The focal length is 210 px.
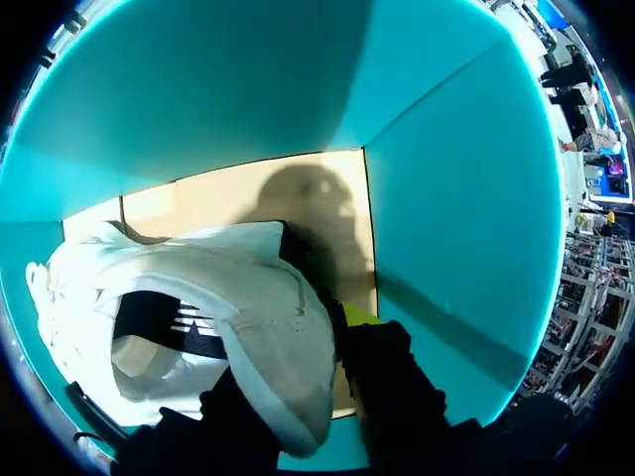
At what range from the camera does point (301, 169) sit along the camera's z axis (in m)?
0.14

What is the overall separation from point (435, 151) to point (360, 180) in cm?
8.0

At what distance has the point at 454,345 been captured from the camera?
7.1 centimetres

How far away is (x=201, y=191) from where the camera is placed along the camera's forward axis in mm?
133

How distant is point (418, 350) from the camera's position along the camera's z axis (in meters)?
0.10

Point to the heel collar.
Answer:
(283, 347)

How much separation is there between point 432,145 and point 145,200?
0.644ft

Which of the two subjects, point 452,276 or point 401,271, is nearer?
point 452,276

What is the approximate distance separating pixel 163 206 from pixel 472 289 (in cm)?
19.6

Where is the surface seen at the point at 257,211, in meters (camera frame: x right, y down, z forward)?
(-0.045, -0.011, 0.142)

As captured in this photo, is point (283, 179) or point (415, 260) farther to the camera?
point (283, 179)

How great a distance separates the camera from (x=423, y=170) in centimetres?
8.6

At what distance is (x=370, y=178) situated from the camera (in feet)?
0.47

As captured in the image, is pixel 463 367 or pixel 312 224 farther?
pixel 312 224

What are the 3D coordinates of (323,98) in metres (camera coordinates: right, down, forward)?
(0.001, -0.050, 0.070)

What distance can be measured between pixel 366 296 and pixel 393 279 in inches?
1.51

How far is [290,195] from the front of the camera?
144 mm

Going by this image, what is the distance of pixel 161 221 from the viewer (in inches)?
5.08
